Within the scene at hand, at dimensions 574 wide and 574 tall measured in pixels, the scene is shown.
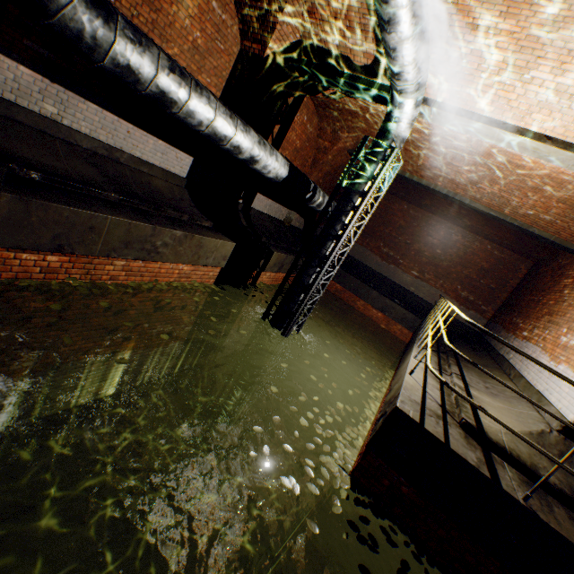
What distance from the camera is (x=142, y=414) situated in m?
7.05

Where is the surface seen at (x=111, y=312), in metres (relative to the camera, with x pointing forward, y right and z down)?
(5.38, -3.28, 0.48)

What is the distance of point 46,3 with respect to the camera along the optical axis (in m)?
2.49

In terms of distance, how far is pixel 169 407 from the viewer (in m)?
7.70

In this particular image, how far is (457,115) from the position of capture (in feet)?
17.3

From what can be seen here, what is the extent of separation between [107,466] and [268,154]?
280 inches

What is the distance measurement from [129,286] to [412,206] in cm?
1391

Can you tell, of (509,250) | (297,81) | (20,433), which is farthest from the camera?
(509,250)

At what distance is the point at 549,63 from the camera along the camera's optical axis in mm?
3820

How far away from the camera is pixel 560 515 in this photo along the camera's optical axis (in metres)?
3.16

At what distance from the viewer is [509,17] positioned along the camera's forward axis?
3611mm

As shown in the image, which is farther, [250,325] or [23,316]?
[250,325]

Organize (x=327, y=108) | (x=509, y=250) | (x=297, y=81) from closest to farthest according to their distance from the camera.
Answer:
(x=297, y=81)
(x=327, y=108)
(x=509, y=250)

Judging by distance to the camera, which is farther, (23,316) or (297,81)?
(297,81)

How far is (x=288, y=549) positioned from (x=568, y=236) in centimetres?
1035

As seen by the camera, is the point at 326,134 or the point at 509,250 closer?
the point at 326,134

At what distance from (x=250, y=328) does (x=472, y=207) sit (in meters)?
8.70

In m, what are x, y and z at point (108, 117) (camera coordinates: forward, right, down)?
(5.56, -3.47, -3.29)

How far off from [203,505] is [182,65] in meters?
9.49

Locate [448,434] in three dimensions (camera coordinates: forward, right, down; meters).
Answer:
(3.54, 1.99, 1.82)

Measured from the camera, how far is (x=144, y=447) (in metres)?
6.63

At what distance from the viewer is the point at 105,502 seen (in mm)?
5473

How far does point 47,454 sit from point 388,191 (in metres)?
15.9
